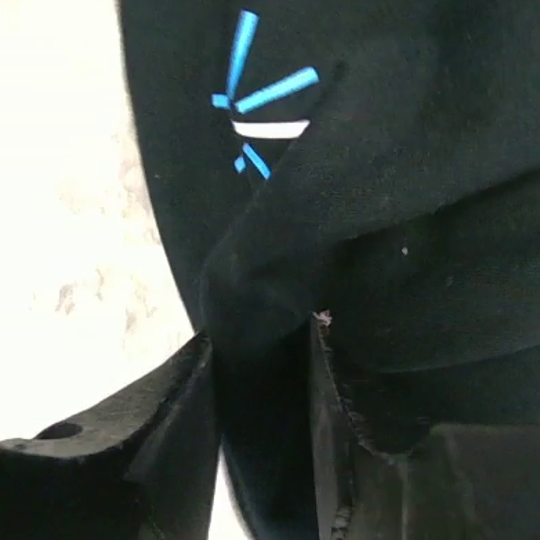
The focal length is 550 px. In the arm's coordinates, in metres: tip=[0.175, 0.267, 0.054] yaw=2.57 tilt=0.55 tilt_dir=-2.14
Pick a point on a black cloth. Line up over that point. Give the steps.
Black cloth: at (490, 202)
Where the gripper would land: (265, 332)
Gap right in the image ~ 0.058 m
Gap up in the image ~ 0.036 m
Image right, in the arm's axes = (cos(yaw), sin(yaw)) = (cos(2.57), sin(2.57)) = (-0.841, 0.541)
Image up, in the arm's axes = (-sin(yaw), cos(yaw)) = (-0.541, -0.841)
Move = gap right * image right + gap up * image up = 0.058 * (-0.841, 0.541) + 0.036 * (-0.541, -0.841) = (-0.068, 0.001) m
New position = tip + move = (0.175, 0.267) + (-0.068, 0.001) = (0.107, 0.268) m
Length of the move = sqrt((-0.068)**2 + 0.001**2) = 0.068 m
Lined up already (within 0.02 m)? 0.068 >= 0.02, so no
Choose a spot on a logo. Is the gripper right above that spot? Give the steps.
Logo: at (304, 78)
Where the gripper would land: (265, 332)
Gap right in the image ~ 0.010 m
Gap up in the image ~ 0.066 m
Image right, in the arm's axes = (cos(yaw), sin(yaw)) = (cos(2.57), sin(2.57)) = (-0.841, 0.541)
Image up, in the arm's axes = (-sin(yaw), cos(yaw)) = (-0.541, -0.841)
Move = gap right * image right + gap up * image up = 0.010 * (-0.841, 0.541) + 0.066 * (-0.541, -0.841) = (-0.044, -0.050) m
New position = tip + move = (0.175, 0.267) + (-0.044, -0.050) = (0.131, 0.217) m
Length of the move = sqrt((-0.044)**2 + (-0.050)**2) = 0.067 m
Lined up (within 0.02 m)? 0.067 >= 0.02, so no
